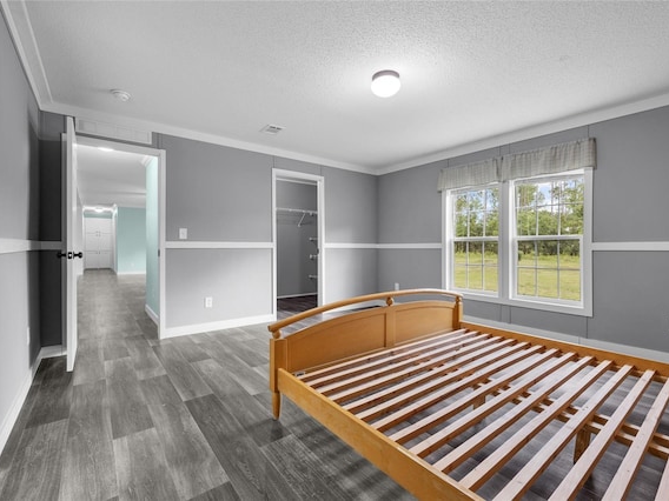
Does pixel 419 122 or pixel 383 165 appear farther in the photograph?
pixel 383 165

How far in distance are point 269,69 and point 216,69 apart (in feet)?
1.31

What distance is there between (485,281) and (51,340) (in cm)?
465

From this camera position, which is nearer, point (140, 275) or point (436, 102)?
point (436, 102)

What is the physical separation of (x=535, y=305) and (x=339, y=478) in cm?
314

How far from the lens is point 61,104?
3088mm

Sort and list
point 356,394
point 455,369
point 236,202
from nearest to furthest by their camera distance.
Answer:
1. point 356,394
2. point 455,369
3. point 236,202

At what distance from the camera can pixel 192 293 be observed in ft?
12.5

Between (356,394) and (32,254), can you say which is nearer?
(356,394)

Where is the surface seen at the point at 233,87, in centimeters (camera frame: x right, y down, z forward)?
(-84, -136, 277)

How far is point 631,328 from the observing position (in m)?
2.96

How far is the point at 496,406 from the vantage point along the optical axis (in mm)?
1386

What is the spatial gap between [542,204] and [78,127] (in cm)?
484

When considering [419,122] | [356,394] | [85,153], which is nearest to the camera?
[356,394]

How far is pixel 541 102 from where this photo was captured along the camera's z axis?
297 centimetres

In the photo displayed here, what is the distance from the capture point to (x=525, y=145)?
3.69 meters

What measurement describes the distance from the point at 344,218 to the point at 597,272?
10.8 ft

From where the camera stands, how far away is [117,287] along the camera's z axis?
7628mm

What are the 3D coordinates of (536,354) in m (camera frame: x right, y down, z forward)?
(1.32, 0.68, 2.10)

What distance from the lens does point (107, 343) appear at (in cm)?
338

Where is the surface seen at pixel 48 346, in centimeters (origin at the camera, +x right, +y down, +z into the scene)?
(-255, 86, 301)

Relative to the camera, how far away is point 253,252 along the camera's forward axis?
4.27 m

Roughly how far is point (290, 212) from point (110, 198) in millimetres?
6201
